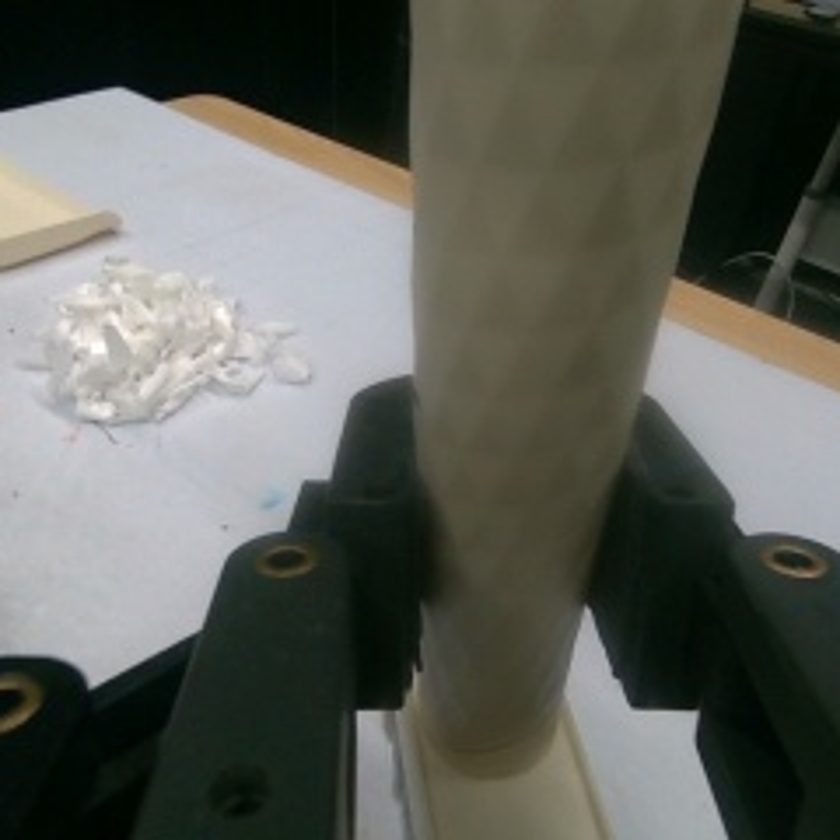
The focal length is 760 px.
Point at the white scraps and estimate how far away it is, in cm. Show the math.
Position in the image: (152, 344)
Endpoints: (51, 326), (261, 379)
Size in pixels = sqrt((261 - 51)^2 + (379 - 326)^2) = 217 px
Actual size ≈ 10.1 cm
Depth = focal length * actual size / size in pixels = 760 * 10.1 / 217 = 35.4 cm
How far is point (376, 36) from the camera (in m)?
1.461
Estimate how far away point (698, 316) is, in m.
0.507
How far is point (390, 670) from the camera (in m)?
0.082
